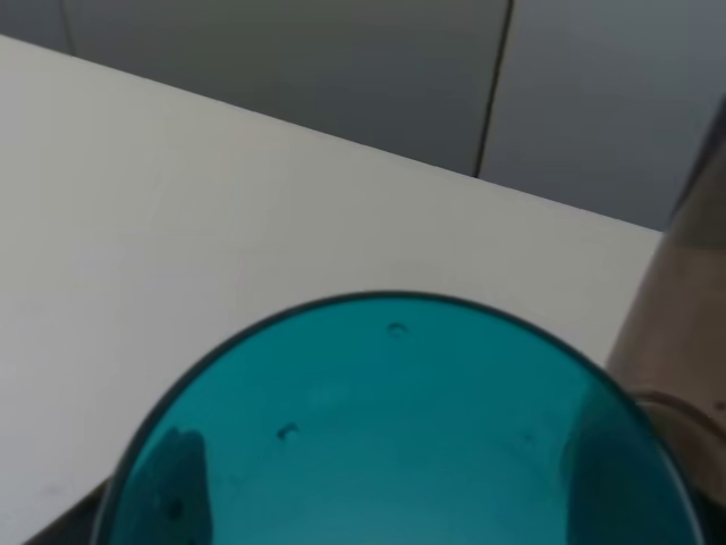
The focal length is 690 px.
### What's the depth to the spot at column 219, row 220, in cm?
The spot at column 219, row 220 sits about 35.2cm away.

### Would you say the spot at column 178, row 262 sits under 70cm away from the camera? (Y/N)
Y

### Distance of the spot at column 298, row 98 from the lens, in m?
It's about 0.562m away.

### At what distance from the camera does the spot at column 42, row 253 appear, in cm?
About 33.5cm.

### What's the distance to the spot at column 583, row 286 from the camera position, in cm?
Somewhere near 32.8cm.

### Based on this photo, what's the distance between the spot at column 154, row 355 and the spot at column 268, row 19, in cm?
I get 32.6cm.

